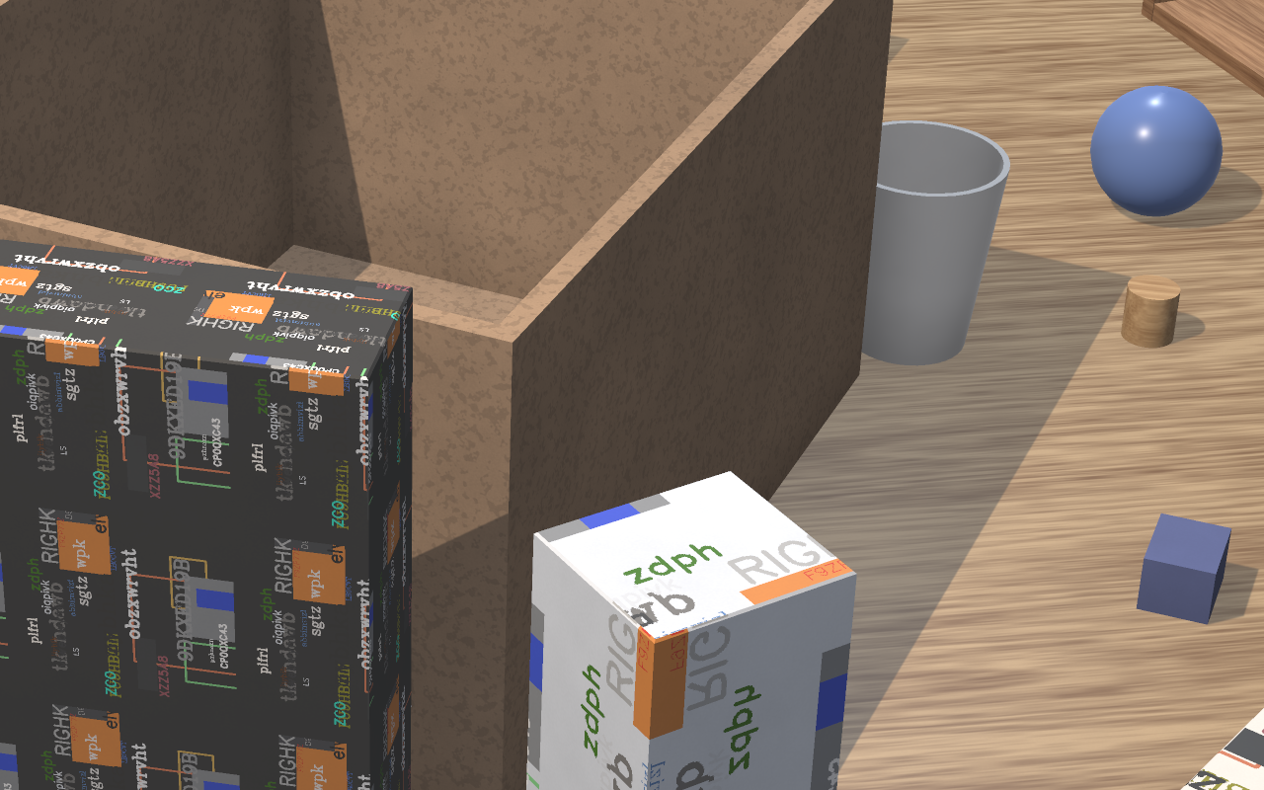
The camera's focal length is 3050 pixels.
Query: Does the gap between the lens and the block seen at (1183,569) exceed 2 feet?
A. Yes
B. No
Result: A. Yes
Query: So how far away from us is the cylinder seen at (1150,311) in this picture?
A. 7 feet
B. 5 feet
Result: B. 5 feet
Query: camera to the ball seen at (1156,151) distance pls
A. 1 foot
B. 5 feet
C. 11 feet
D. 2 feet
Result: B. 5 feet
